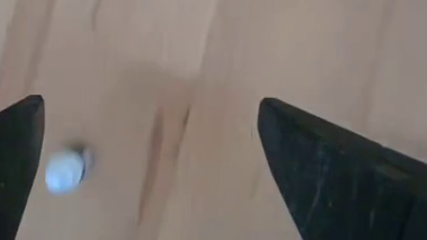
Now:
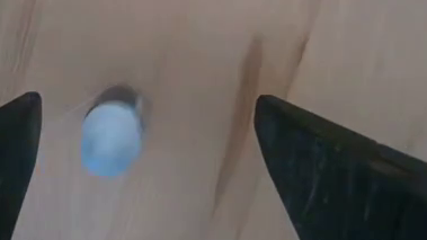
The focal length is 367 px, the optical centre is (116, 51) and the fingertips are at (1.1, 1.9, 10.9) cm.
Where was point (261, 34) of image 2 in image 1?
[162, 109]
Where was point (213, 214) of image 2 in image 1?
[136, 229]
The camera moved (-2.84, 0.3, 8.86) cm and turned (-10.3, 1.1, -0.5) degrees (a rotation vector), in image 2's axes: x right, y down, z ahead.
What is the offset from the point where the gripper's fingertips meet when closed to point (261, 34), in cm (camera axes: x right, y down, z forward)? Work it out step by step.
Same point in image 1: (162, 109)
Lens distortion: small
Corrected for the turn = (162, 109) rotated by (10.3, -1.1, 0.5) degrees = (154, 43)
Disparity in x = 154 - 261 = -107 px
Pixels from centre = 154 - 116 = 38 px
Depth = (focal length * move right - pixels from centre * move ahead) / disparity = (367 * (-2.84) - 38 * 8.86) / (-107) = (-1042.28 - 336.68) / (-107) = -1378.96 / (-107) = 12.9 cm
Right of the camera = (x - centre x) * depth / focal length = (261 - 116) * 12.9 / 367 = 5.1 cm
Down from the camera = (y - centre y) * depth / focal length = (34 - 51) * 12.9 / 367 = -0.6 cm
Offset = (right, down, depth) - fingertips = (5.1, -0.6, 12.9) - (1.1, 1.9, 10.9) = (4.0, -2.5, 2.0) cm
Would the fingertips close on that exact spot? no
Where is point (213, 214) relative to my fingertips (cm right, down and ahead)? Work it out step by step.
Same point in image 1: (136, 229)
Lens distortion: small
Corrected for the turn = (136, 229) rotated by (10.3, -1.1, 0.5) degrees = (127, 153)
Disparity in x = 127 - 213 = -86 px
Pixels from centre = 127 - 116 = 11 px
Depth = (focal length * move right - pixels from centre * move ahead) / disparity = (367 * (-2.84) - 11 * 8.86) / (-86) = (-1042.28 - 97.46) / (-86) = -1139.74 / (-86) = 13.3 cm
Right of the camera = (x - centre x) * depth / focal length = (213 - 116) * 13.3 / 367 = 3.5 cm
Down from the camera = (y - centre y) * depth / focal length = (214 - 51) * 13.3 / 367 = 5.9 cm
Offset = (right, down, depth) - fingertips = (3.5, 5.9, 13.3) - (1.1, 1.9, 10.9) = (2.4, 4.0, 2.4) cm
Would the fingertips close on that exact spot? no
